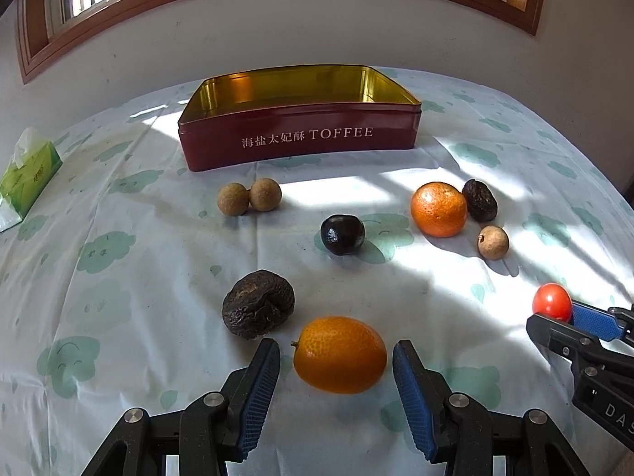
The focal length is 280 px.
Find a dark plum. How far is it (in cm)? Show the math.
Position in the image: (341, 234)
Opposite edges: (320, 235), (365, 235)
Apparent span = 365 - 320 = 45 px
Actual span ~ 2.7 cm
Distance = focal length * actual span / apparent span = 280 * 2.7 / 45 = 16.8 cm
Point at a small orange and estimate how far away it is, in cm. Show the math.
Position in the image: (339, 354)
Opposite edges: (293, 355), (387, 355)
Apparent span = 387 - 293 = 94 px
Actual span ~ 4.0 cm
Distance = focal length * actual span / apparent span = 280 * 4.0 / 94 = 11.9 cm
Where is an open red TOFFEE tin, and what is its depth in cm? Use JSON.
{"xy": [302, 139], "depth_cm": 23.3}
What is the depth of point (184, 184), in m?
0.219
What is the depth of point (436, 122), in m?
0.322
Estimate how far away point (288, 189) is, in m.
0.215
